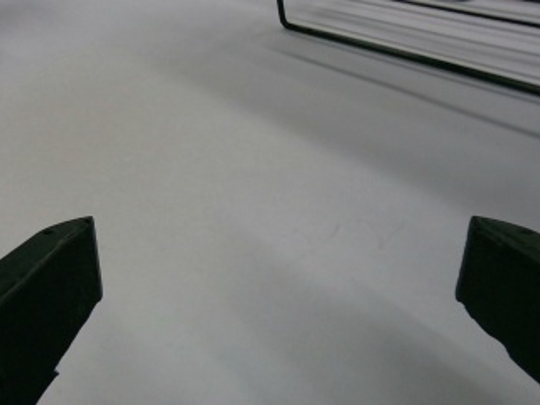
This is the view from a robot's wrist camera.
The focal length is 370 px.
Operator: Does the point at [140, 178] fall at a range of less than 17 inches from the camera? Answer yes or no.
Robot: Yes
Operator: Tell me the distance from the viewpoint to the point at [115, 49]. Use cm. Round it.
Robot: 28 centimeters
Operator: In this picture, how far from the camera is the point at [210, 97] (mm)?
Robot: 225 millimeters
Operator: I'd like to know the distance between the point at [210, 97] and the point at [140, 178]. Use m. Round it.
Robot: 0.07 meters
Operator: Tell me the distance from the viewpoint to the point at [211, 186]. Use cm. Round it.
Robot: 18 centimeters
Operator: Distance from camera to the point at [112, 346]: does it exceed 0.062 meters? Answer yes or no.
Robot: Yes
